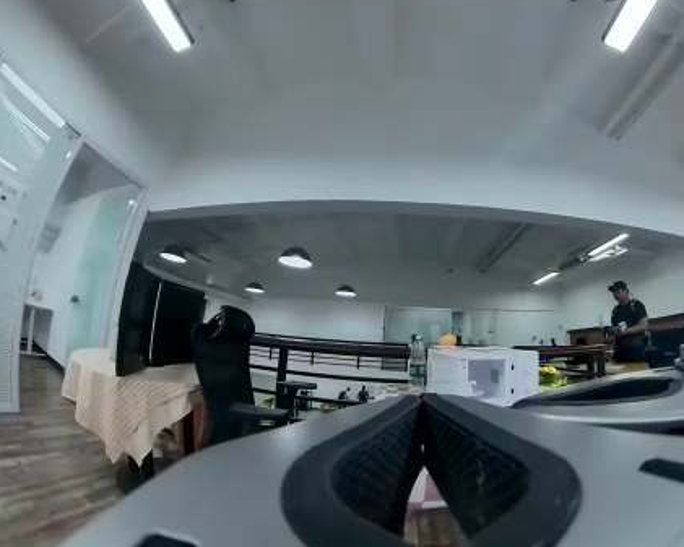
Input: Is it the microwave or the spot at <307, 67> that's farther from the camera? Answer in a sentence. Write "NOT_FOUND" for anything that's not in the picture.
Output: The spot at <307, 67> is deeper.
